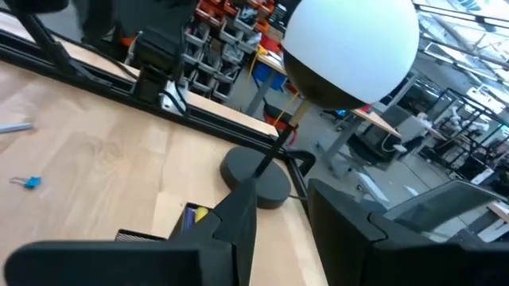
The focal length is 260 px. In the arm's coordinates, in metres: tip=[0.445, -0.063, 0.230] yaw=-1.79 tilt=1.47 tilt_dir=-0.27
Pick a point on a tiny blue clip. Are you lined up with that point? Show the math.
Tiny blue clip: at (30, 183)
Going straight down, the gripper lands: below the image
Offset right in the image ≈ -0.186 m
Offset up in the image ≈ 0.149 m
Image right, in the arm's axes = (cos(yaw), sin(yaw)) = (cos(-1.79), sin(-1.79)) = (-0.217, -0.976)
Image up, in the arm's axes = (-sin(yaw), cos(yaw)) = (0.976, -0.217)
Move = offset right · image right + offset up · image up = -0.186 · (-0.217, -0.976) + 0.149 · (0.976, -0.217) = (0.186, 0.149) m
New position = tip + move = (0.445, -0.063) + (0.186, 0.149) = (0.631, 0.086) m
Distance to move = √(0.186² + 0.149²) = 0.238 m
Lined up (within 0.02 m)? 0.238 ≥ 0.02, so no
